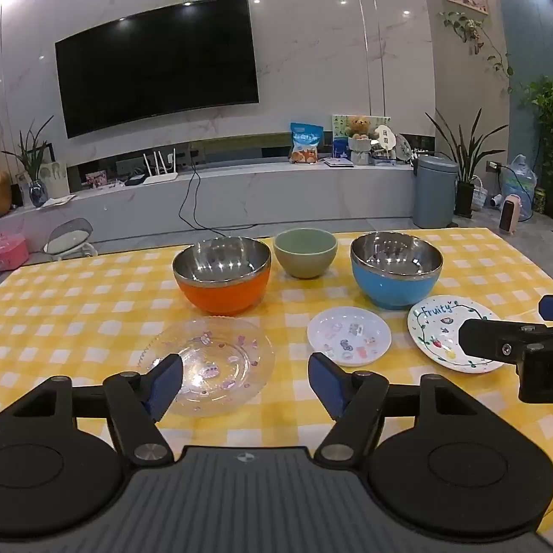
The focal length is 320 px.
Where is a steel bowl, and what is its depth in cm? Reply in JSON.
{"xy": [230, 266], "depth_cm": 42.9}
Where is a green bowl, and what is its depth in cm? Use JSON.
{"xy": [312, 258], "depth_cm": 42.2}
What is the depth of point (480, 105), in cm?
147.4
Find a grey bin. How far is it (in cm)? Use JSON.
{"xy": [435, 179], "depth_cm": 137.6}
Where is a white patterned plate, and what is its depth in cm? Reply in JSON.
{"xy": [353, 337], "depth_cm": 34.4}
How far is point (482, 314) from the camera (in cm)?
33.1
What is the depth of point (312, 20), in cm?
133.8
